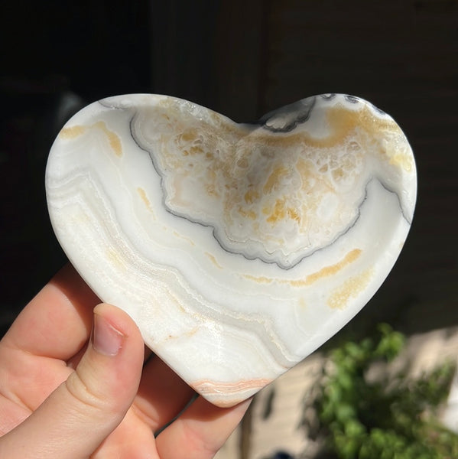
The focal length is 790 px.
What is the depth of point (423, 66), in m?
0.379
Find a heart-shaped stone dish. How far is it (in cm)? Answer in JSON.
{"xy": [232, 226], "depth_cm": 28.9}
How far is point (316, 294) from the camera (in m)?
0.286
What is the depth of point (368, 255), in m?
0.282
